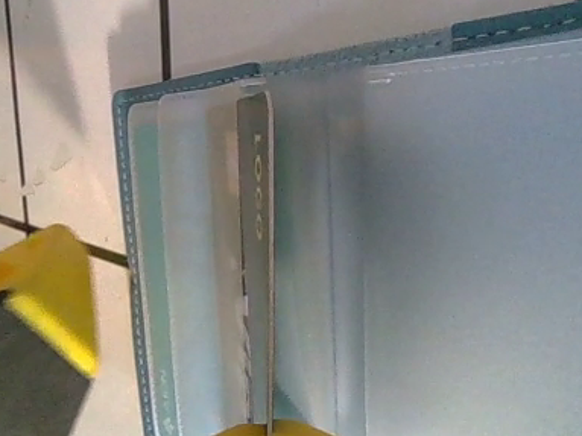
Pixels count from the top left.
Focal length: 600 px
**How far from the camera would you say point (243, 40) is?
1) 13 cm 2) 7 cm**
1

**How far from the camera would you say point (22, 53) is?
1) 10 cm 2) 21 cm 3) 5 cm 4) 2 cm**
2

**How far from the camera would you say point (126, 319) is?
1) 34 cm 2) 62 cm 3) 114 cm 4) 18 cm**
4

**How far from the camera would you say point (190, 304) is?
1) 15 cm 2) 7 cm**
1

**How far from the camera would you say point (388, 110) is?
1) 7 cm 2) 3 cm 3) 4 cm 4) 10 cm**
4

